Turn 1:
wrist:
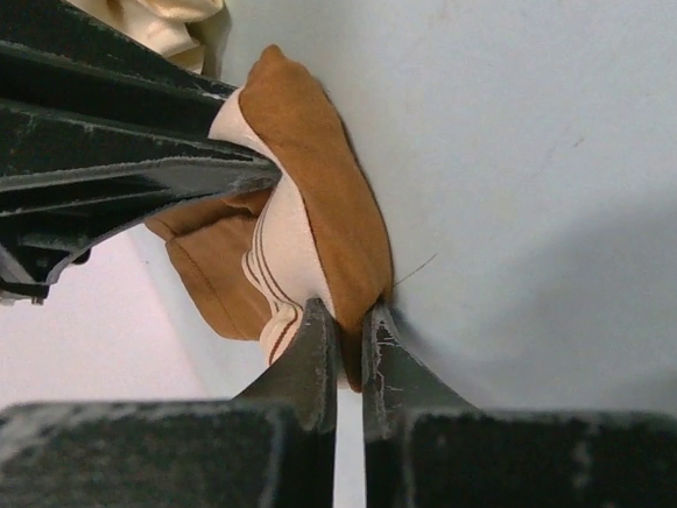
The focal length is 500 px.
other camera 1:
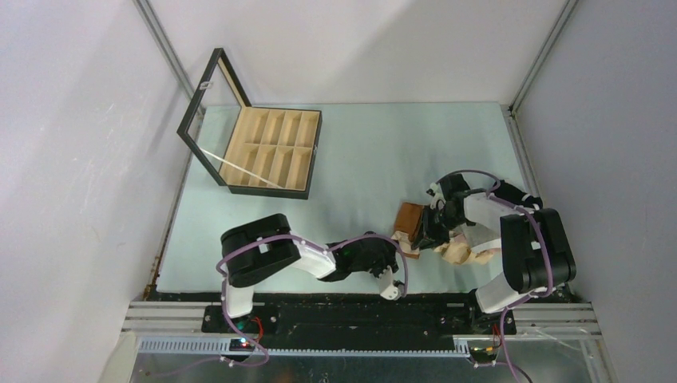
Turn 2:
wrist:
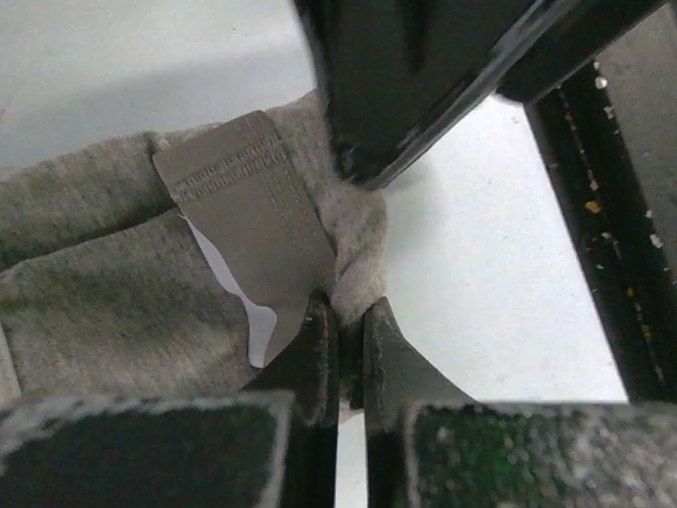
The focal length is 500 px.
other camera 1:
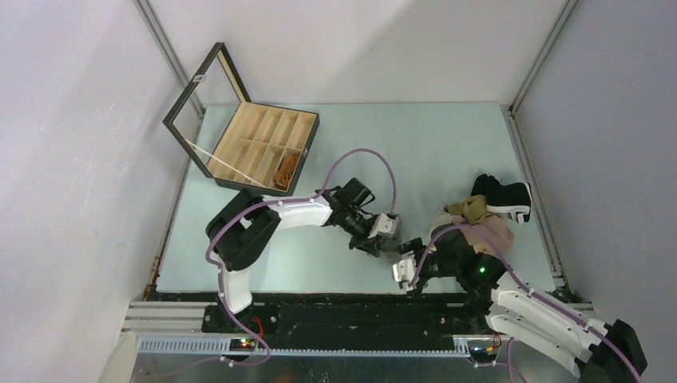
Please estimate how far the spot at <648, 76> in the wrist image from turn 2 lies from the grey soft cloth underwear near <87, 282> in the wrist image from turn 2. 0.22 m.
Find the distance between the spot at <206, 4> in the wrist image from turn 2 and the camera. 0.17 m.
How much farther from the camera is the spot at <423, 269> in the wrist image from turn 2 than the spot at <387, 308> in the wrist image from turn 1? 0.04 m.
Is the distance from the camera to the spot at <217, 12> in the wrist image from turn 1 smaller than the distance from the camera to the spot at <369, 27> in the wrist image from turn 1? No.
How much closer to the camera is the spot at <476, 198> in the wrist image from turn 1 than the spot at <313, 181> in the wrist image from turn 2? 0.03 m.
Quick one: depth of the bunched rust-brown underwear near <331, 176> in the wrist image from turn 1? 0.13 m.
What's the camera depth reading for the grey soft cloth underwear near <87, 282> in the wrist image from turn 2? 0.14 m.
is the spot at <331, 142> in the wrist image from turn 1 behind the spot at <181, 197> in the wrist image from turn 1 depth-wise No.
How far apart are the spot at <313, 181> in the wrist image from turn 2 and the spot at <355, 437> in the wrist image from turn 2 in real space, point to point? 0.06 m.
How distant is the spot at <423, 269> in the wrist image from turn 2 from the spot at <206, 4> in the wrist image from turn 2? 0.12 m.
